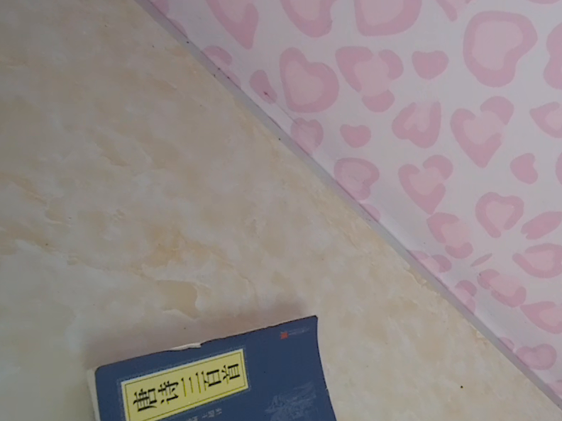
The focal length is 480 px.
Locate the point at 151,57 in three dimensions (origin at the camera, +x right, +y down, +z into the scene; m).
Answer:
(-0.120, -0.144, 0.540)

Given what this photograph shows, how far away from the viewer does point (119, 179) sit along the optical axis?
1.507 ft

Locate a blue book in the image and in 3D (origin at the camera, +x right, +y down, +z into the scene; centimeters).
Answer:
(218, 419), at (-4.3, 15.0, 38.4)

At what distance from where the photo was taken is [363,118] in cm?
55.7

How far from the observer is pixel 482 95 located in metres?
0.475

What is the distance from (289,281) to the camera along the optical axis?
497mm

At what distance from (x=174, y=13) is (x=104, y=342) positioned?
360mm

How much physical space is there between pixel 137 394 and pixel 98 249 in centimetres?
11.5

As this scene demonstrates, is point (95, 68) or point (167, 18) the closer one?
point (95, 68)

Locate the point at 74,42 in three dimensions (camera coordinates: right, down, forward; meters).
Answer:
(-0.174, -0.140, 0.501)

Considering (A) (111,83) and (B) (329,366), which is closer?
(B) (329,366)

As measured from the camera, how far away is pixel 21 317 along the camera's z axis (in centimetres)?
37.5

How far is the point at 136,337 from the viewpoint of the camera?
40.2cm

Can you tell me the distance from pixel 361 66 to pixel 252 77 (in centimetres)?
13.7

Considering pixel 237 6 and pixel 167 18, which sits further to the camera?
pixel 167 18

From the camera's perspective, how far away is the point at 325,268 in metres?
0.527

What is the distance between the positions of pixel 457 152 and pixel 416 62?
0.357 feet

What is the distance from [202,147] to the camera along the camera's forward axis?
0.520 meters
